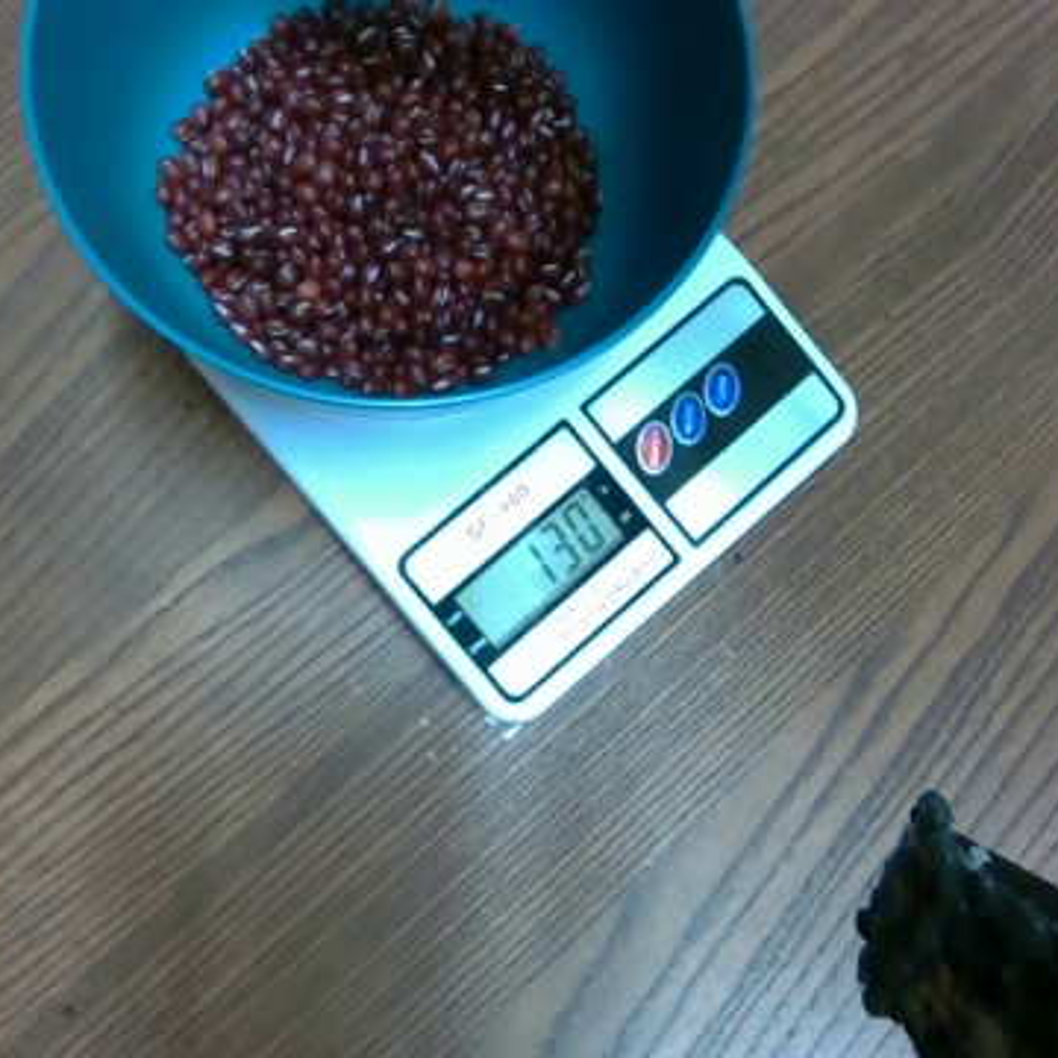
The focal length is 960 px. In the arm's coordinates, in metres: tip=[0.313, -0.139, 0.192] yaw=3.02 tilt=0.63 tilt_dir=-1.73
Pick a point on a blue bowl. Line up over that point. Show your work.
Blue bowl: at (121, 57)
Where the gripper would land: (417, 757)
Error right in the image ≈ -0.082 m
Error up in the image ≈ 0.181 m
Image right, in the arm's axes = (cos(yaw), sin(yaw)) = (cos(3.02), sin(3.02)) = (-0.993, 0.121)
Image up, in the arm's axes = (-sin(yaw), cos(yaw)) = (-0.121, -0.993)
Move = error right · image right + error up · image up = -0.082 · (-0.993, 0.121) + 0.181 · (-0.121, -0.993) = (0.060, -0.190) m
New position = tip + move = (0.313, -0.139) + (0.060, -0.190) = (0.373, -0.329) m
Distance to move = √(0.060² + (-0.190)²) = 0.199 m
Lined up before moving (within 0.02 m)? 0.199 ≥ 0.02, so no
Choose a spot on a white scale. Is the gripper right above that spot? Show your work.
White scale: at (533, 509)
Where the gripper would land: (417, 757)
Error right in the image ≈ 0.033 m
Error up in the image ≈ 0.074 m
Image right, in the arm's axes = (cos(yaw), sin(yaw)) = (cos(3.02), sin(3.02)) = (-0.993, 0.121)
Image up, in the arm's axes = (-sin(yaw), cos(yaw)) = (-0.121, -0.993)
Move = error right · image right + error up · image up = 0.033 · (-0.993, 0.121) + 0.074 · (-0.121, -0.993) = (-0.042, -0.069) m
New position = tip + move = (0.313, -0.139) + (-0.042, -0.069) = (0.271, -0.208) m
Distance to move = √((-0.042)² + (-0.069)²) = 0.081 m
Lined up (within 0.02 m)? 0.081 ≥ 0.02, so no
